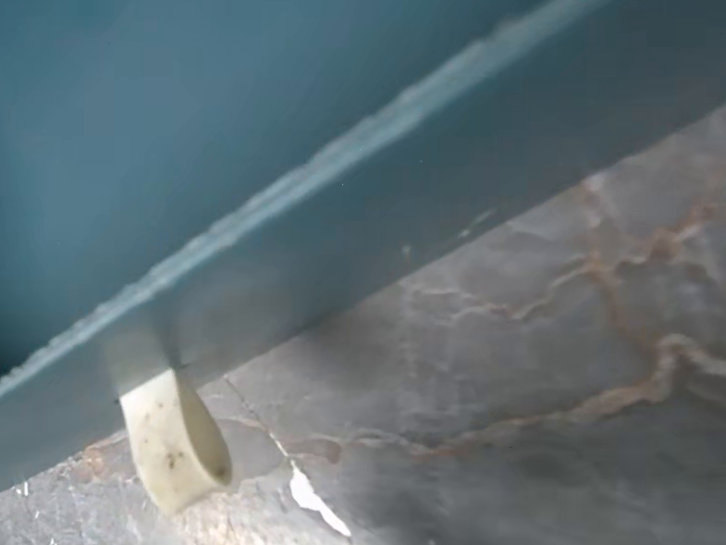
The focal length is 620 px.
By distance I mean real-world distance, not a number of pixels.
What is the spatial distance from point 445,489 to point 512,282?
0.036 meters

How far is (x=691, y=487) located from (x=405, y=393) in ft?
0.138

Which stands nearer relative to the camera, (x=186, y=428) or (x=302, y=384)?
(x=186, y=428)

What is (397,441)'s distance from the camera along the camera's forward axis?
123mm

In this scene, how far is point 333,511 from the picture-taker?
0.416 feet

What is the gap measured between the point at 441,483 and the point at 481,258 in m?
0.038

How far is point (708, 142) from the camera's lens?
0.111 metres

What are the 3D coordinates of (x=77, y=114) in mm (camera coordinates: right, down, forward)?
(-64, -35, 133)

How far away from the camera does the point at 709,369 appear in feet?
0.360

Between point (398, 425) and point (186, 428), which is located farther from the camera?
point (398, 425)

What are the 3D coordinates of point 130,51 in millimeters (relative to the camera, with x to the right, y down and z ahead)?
(-49, -44, 128)

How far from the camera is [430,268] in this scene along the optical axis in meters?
0.122

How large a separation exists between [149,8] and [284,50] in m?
0.032

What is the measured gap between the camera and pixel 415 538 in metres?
0.122

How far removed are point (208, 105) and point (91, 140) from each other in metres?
0.031

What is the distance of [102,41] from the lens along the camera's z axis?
13.0 centimetres

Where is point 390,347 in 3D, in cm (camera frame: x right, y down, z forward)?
(0.4, 1.3, 12.4)

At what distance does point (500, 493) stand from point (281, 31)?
0.282ft

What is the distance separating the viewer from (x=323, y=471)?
12.8 centimetres

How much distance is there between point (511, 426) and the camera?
11.7cm
